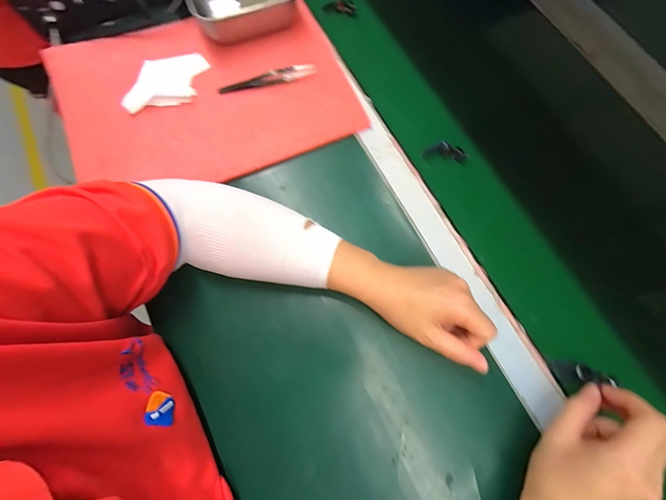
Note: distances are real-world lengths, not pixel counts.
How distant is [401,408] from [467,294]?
131 millimetres

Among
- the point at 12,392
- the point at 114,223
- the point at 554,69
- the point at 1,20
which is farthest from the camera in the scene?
the point at 554,69

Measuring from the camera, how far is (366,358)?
0.323 metres

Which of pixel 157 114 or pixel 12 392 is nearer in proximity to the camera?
pixel 12 392

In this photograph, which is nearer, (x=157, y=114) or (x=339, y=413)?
(x=339, y=413)

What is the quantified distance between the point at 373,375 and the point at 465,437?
10.0 centimetres

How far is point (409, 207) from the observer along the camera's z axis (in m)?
0.344

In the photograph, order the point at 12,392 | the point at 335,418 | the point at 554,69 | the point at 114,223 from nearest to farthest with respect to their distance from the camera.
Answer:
the point at 12,392
the point at 114,223
the point at 335,418
the point at 554,69

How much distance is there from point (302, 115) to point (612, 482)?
1.444 feet

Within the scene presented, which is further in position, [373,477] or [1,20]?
[1,20]

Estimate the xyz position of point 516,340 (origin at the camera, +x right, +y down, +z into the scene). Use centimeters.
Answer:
(18.6, 9.1, 30.7)

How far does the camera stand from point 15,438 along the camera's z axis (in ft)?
0.484

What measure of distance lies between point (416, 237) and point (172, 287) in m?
0.266

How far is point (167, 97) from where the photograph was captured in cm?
37.4

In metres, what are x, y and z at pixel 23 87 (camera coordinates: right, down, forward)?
(-0.702, -0.368, 0.688)

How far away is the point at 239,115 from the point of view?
381 mm

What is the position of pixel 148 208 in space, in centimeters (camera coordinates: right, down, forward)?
(-14.6, -3.3, 24.0)

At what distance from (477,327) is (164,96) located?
432mm

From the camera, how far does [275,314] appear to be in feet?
1.102

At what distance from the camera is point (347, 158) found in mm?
362

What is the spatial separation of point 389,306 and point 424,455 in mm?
147

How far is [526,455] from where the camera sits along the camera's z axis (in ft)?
0.889

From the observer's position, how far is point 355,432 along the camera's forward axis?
0.304 metres
